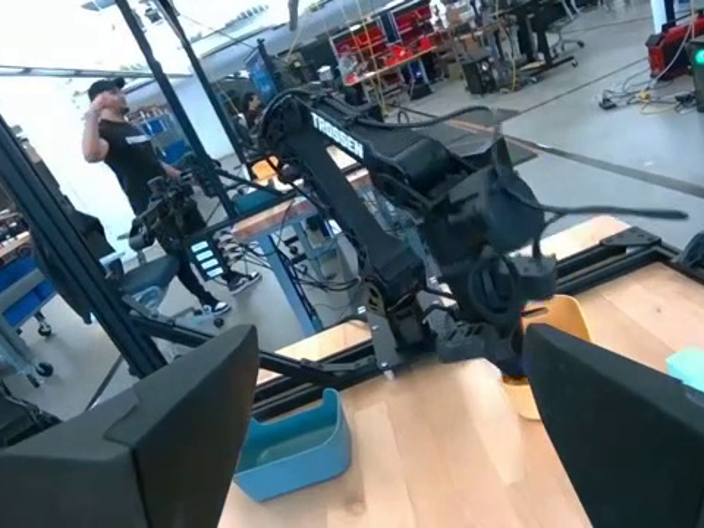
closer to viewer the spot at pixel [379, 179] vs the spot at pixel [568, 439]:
The spot at pixel [568, 439]
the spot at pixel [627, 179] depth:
2.75 m
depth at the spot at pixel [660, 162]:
2.77 m
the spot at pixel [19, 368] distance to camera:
3.51 m
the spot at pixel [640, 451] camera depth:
0.07 m
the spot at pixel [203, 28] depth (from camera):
4.19 m
